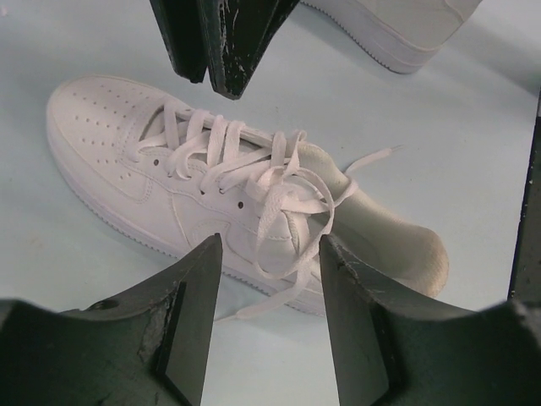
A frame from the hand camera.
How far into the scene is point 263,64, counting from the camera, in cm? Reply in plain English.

Somewhere near 32.7 cm.

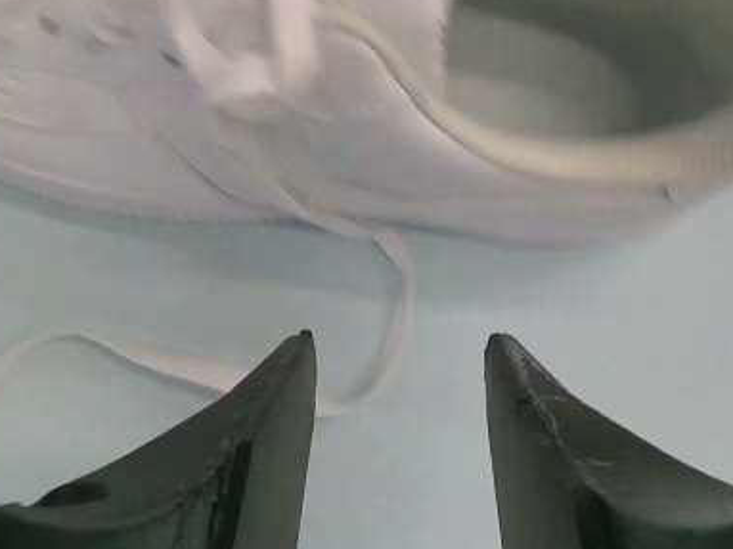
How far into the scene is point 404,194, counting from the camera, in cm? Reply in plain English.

Somewhere near 17.7 cm.

